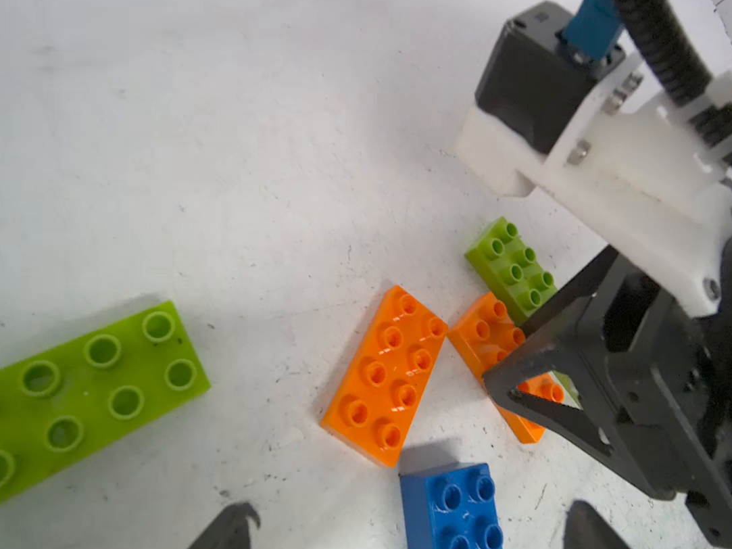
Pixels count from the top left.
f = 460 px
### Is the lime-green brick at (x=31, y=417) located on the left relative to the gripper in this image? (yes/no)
Yes

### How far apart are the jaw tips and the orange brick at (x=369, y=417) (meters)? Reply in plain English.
Straight-line range from the fingertips to the orange brick at (x=369, y=417): 0.07 metres.

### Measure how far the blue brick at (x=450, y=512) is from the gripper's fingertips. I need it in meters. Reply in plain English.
The Euclidean distance from the gripper fingertips to the blue brick at (x=450, y=512) is 0.08 metres.

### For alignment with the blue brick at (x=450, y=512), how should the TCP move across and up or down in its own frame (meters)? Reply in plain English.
To center the blue brick at (x=450, y=512) on the tool axis, the gripper moves 0.03 metres right and 0.06 metres down.

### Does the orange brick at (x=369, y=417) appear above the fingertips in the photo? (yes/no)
Yes.

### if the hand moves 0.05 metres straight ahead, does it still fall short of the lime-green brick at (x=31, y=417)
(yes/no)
No

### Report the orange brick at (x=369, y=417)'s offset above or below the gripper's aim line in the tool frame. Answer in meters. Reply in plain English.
For the arm to point straight at the orange brick at (x=369, y=417), its up/down shift in the gripper's frame is 0.04 metres down.

